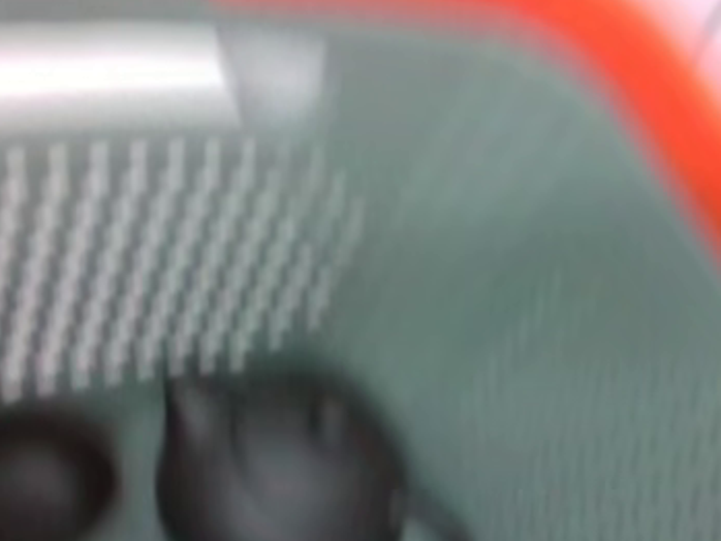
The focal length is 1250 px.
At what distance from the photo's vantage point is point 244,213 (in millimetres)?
374

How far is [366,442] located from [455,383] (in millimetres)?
45

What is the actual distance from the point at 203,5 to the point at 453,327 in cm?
15.0

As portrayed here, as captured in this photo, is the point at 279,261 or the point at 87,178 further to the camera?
the point at 279,261

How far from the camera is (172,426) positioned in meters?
0.394

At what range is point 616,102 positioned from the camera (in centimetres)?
34.0

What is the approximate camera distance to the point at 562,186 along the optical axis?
0.362 metres

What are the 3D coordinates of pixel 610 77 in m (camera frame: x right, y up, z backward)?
(0.069, 0.053, -0.343)

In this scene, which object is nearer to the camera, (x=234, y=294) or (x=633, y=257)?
(x=633, y=257)

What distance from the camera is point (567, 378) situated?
14.79 inches

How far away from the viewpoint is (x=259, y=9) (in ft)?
1.030

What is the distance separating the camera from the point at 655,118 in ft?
1.097

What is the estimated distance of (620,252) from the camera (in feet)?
1.148

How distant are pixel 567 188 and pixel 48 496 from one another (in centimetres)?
17.7

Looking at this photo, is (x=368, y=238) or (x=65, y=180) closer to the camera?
(x=65, y=180)

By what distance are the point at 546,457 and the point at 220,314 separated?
0.114m

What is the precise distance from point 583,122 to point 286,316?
128 millimetres

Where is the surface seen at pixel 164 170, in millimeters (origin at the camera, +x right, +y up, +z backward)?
(-52, 27, -346)

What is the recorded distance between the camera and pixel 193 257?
380mm

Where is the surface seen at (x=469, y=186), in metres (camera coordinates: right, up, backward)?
(0.033, 0.026, -0.383)

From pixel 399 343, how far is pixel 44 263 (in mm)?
128
